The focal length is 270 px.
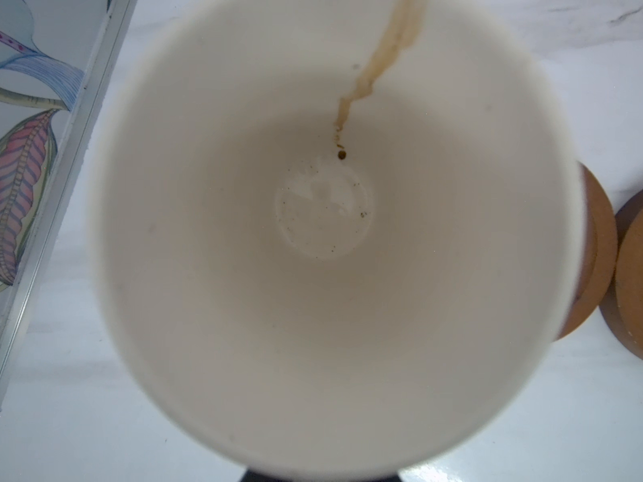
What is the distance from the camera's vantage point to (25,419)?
0.579ft

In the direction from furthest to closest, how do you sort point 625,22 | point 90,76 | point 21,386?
point 90,76 → point 21,386 → point 625,22

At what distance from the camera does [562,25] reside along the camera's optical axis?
154mm

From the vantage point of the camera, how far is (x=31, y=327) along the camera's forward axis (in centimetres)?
17.2

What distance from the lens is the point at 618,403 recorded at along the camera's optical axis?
0.168m

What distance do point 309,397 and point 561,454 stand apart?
0.206m

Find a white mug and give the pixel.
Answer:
(314,250)

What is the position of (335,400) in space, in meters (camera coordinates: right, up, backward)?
(0.003, -0.033, -0.061)

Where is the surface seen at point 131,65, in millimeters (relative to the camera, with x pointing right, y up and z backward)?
(-115, 99, -160)

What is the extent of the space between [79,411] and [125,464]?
0.144 feet

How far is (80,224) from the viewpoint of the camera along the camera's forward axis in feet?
0.547

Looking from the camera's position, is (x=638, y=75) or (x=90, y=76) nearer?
(x=638, y=75)

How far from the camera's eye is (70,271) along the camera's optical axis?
16.9 cm

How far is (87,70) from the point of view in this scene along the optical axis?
0.209m

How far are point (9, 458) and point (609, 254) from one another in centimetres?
38.7

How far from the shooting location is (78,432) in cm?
17.6

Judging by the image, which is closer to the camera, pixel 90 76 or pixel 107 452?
pixel 107 452

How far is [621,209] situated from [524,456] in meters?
0.151
